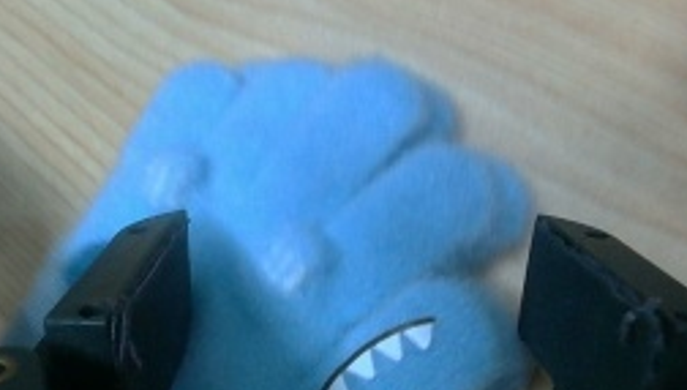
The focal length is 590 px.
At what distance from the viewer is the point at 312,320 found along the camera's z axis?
0.100 metres

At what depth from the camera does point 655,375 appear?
0.066 meters

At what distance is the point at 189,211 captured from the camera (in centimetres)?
11.6

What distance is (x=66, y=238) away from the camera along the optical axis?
134mm

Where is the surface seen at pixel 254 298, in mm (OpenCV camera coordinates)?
(-15, 18, 99)

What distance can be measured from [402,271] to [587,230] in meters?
0.032

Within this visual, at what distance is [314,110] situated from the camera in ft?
0.401

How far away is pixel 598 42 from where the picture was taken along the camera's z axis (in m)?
0.136

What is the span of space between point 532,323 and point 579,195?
4.2 cm

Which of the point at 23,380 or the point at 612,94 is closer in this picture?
the point at 23,380

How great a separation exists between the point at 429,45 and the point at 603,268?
0.081m

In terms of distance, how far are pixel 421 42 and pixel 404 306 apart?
0.070 m

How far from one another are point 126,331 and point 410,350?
0.048 metres

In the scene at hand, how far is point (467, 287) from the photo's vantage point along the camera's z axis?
0.340 ft

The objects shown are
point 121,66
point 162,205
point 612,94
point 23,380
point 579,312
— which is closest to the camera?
point 23,380

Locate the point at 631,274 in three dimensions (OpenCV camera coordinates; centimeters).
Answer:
(3.5, 1.0, 7.4)

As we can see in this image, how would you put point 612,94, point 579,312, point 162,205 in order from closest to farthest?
point 579,312, point 162,205, point 612,94

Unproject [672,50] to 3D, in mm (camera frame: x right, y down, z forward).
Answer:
(69, -30, 133)

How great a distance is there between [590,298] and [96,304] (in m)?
0.060

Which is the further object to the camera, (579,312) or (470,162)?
(470,162)

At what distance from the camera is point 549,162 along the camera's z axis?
0.410 feet

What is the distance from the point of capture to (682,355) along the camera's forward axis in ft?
0.215

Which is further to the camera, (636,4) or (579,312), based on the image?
(636,4)
